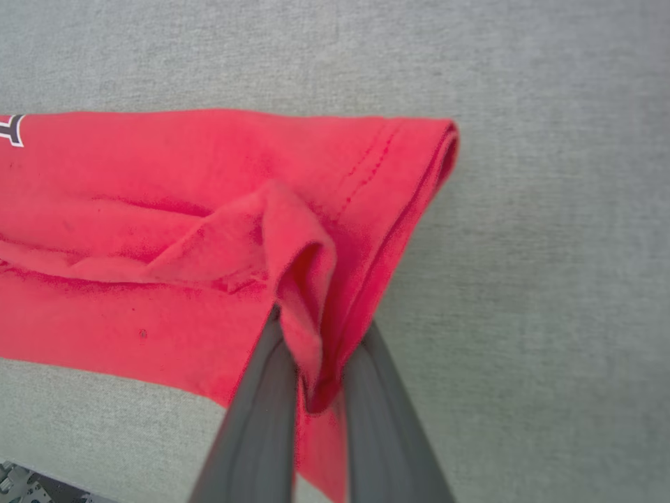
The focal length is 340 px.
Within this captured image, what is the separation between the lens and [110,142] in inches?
6.55

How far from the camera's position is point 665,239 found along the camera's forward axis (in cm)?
13.0

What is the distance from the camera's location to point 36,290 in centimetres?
18.1

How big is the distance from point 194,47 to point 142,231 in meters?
0.102

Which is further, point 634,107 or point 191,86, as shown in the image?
point 191,86

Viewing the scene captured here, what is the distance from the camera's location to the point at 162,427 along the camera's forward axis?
0.563 ft

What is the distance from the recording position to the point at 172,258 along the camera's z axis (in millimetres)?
150

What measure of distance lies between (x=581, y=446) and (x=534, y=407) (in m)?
0.022

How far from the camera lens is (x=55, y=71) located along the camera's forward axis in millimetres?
197

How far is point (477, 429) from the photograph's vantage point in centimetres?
14.1

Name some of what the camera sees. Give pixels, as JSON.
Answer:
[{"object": "hem", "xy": [421, 181]}]

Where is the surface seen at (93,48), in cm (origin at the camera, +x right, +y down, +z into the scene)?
(-14.6, -12.3, 19.2)

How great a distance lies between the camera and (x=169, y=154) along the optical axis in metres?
0.157

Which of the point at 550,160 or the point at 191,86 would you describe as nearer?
the point at 550,160

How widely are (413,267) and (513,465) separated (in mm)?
88

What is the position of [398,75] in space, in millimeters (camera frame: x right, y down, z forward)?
(28, -79, 152)

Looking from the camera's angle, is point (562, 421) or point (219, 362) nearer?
point (562, 421)

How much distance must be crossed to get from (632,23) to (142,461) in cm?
30.8
